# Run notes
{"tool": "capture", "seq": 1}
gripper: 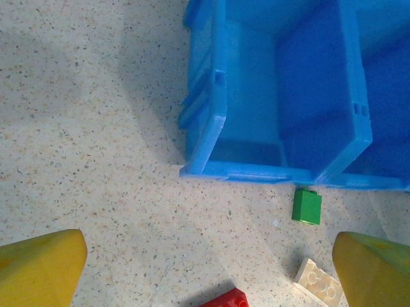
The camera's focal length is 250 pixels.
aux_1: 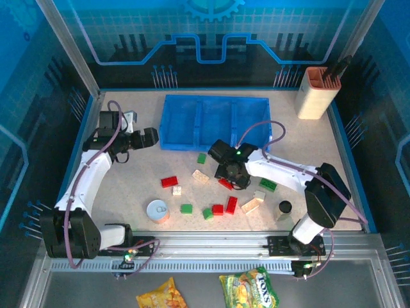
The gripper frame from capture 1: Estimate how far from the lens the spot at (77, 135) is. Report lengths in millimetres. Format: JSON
{"answer_mm": 248}
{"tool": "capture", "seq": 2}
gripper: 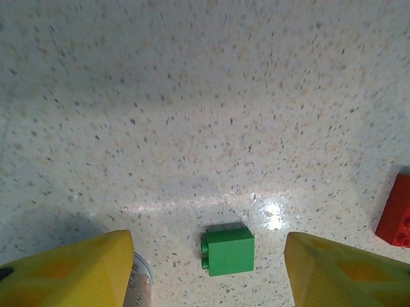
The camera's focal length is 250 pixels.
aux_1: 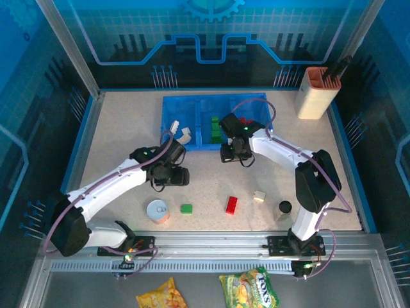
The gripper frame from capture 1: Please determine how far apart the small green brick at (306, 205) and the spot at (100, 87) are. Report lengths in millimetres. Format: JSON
{"answer_mm": 279}
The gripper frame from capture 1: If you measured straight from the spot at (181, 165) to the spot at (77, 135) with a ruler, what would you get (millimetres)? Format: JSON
{"answer_mm": 110}
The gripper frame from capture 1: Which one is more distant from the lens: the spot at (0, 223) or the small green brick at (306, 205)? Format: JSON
{"answer": "small green brick at (306, 205)"}
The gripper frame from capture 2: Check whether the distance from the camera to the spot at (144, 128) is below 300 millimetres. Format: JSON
{"answer": true}
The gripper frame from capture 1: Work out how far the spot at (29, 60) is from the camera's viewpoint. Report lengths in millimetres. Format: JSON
{"answer_mm": 246}
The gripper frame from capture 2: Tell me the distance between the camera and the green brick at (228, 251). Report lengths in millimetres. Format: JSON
{"answer_mm": 200}
